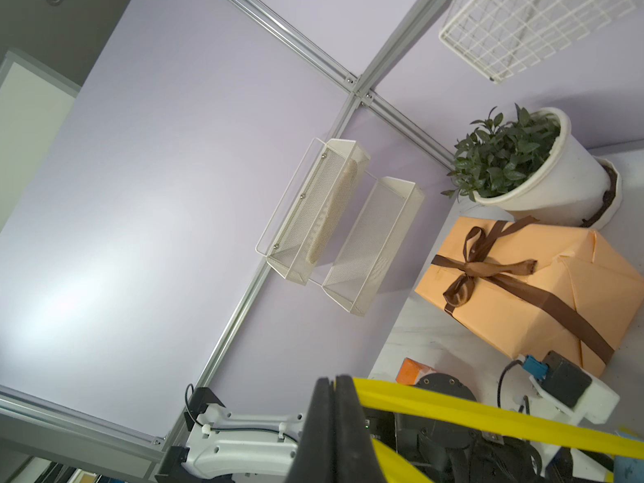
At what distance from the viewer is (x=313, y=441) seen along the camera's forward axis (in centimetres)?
6.8

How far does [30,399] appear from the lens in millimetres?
664

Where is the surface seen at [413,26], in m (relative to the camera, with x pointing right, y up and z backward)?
(0.162, 0.352, -0.468)

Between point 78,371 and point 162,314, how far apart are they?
217 millimetres

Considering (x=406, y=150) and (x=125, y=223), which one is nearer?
(x=125, y=223)

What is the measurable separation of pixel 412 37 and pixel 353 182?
275 millimetres

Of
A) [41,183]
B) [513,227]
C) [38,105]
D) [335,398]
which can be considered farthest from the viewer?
[38,105]

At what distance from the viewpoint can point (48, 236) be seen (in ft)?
2.100

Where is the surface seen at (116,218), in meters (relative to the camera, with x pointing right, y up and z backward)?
(-0.481, 0.052, -0.665)

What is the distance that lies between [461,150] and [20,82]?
1.086 metres

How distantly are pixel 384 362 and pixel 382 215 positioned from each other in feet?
1.210

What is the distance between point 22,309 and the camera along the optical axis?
0.645 m

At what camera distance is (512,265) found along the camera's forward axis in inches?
14.30

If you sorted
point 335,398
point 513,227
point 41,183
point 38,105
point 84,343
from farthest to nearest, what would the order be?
point 38,105, point 84,343, point 41,183, point 513,227, point 335,398

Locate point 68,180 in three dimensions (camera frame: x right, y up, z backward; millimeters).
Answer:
(-570, 130, -637)

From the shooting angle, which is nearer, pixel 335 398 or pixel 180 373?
pixel 335 398

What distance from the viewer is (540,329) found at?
30.8cm

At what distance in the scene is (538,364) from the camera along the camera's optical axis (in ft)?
0.816

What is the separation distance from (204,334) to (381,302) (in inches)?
19.36

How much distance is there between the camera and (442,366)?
22.35 inches

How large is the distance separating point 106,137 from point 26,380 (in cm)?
55.2

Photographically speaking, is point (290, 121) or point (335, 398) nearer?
point (335, 398)

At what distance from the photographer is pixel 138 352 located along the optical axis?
70.3 centimetres
